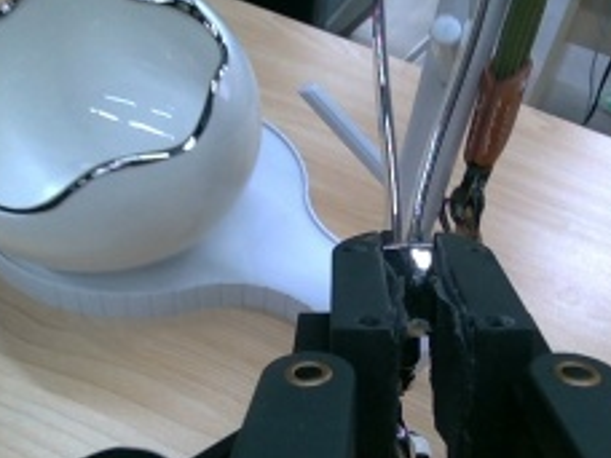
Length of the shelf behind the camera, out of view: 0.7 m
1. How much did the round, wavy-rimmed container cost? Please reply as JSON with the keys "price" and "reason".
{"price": null, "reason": "The photo doesn't show what it cost, so I can't tell."}
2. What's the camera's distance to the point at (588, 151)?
40.7 centimetres
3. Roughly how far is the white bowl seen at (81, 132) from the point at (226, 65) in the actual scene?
10.3 centimetres
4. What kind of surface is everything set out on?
A light wood-grain tabletop
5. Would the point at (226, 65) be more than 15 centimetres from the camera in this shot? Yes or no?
Yes
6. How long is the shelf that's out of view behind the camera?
The shelf behind the camera is given as 0.7 m long.
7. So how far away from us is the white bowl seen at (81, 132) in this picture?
29.4 centimetres
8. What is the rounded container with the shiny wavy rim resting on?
It is resting on a smooth white base with a curved outline.
